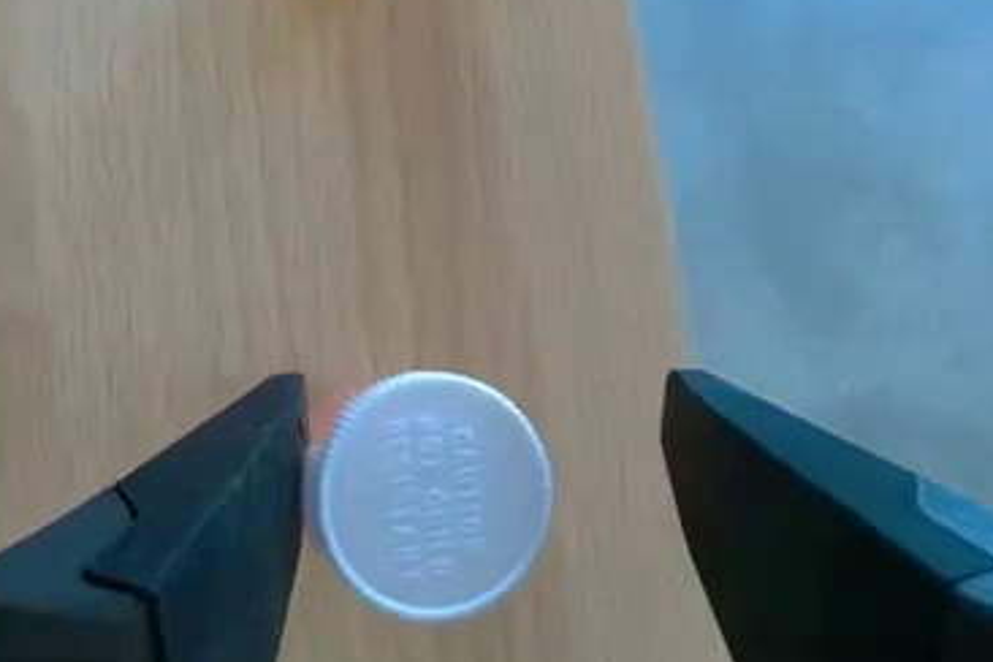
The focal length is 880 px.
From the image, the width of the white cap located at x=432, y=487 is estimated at 26 mm.
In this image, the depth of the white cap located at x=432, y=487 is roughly 93 mm.
